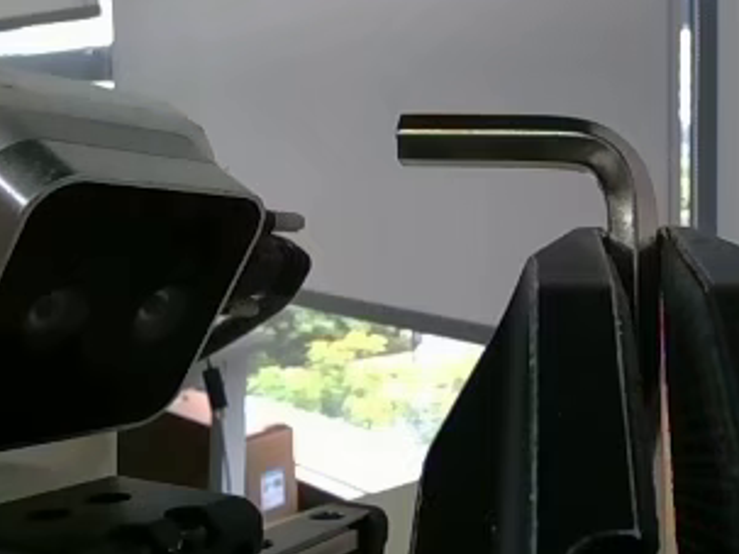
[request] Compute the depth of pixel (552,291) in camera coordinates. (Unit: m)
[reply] 0.078 metres
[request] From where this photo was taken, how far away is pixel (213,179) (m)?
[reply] 0.133 metres
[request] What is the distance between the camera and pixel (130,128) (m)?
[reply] 0.132 metres
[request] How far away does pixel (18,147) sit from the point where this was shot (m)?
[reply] 0.115 metres
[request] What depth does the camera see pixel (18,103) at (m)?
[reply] 0.121 metres
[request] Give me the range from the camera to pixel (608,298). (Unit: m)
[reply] 0.077 metres
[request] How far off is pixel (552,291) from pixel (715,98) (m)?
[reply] 0.736 metres
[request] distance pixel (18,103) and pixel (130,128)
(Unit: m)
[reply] 0.015 metres
